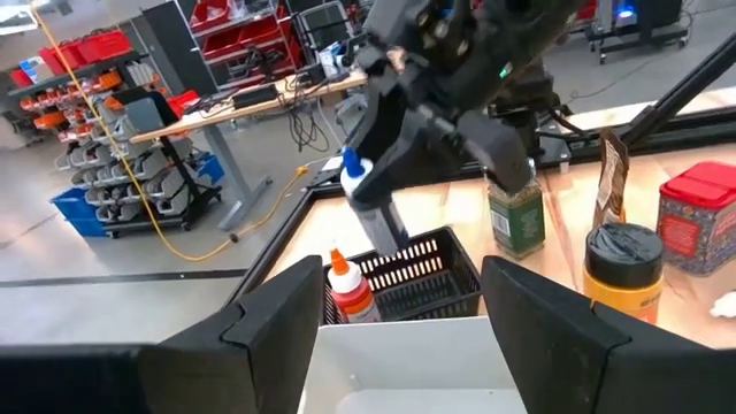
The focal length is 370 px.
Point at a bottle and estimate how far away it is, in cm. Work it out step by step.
Position in the image: (353, 298)
Opposite edges: (331, 295), (367, 281)
Span in the image = sqrt((367 - 331)^2 + (295 - 281)^2) = 39 px
True span ≈ 3.5 cm
Distance = focal length * true span / span in the image = 370 * 3.5 / 39 = 33.2 cm
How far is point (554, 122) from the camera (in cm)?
59.4
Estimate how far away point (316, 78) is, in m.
1.976
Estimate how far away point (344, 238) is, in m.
0.553
